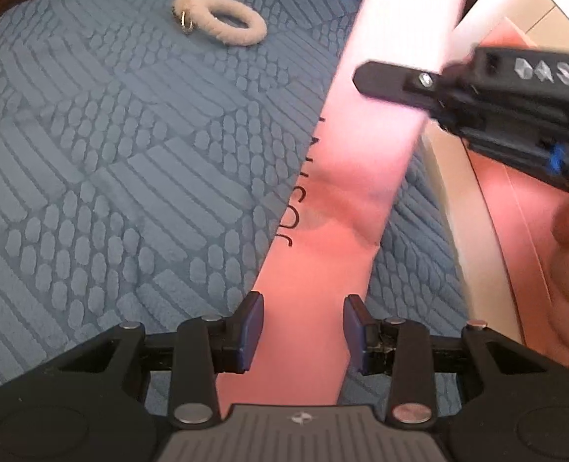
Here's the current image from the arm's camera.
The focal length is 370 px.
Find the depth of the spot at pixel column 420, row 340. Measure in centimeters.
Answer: The distance from the camera to the spot at pixel column 420, row 340 is 8.8 centimeters.
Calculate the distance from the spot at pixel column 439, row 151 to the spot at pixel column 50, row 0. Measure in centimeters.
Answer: In the real scene, the spot at pixel column 439, row 151 and the spot at pixel column 50, row 0 are separated by 37.4 centimeters, point to point.
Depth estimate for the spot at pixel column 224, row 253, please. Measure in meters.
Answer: The distance from the camera to the spot at pixel column 224, row 253 is 0.188 meters.
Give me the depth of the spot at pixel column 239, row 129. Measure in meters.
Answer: From where the picture was taken, the spot at pixel column 239, row 129 is about 0.228 meters away.
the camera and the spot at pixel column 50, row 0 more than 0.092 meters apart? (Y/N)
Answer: Y
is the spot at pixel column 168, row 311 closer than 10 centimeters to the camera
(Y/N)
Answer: N
